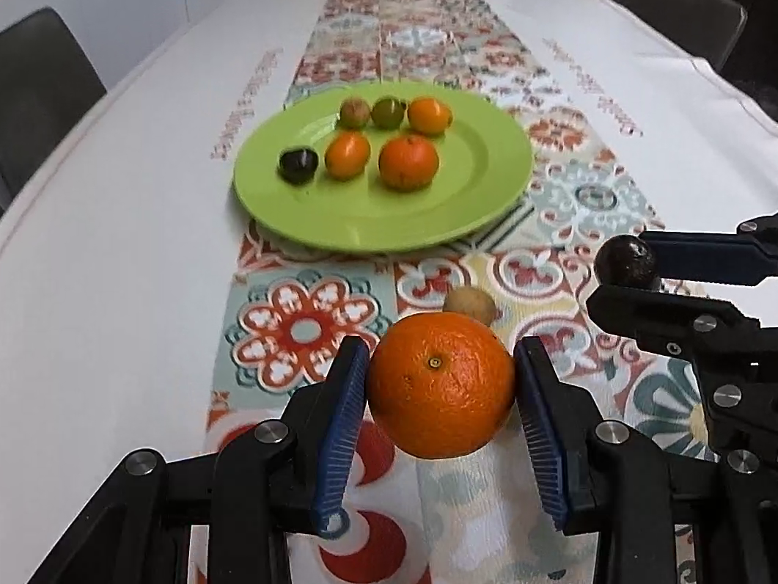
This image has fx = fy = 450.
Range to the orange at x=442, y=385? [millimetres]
99mm
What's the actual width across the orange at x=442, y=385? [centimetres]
3.8cm
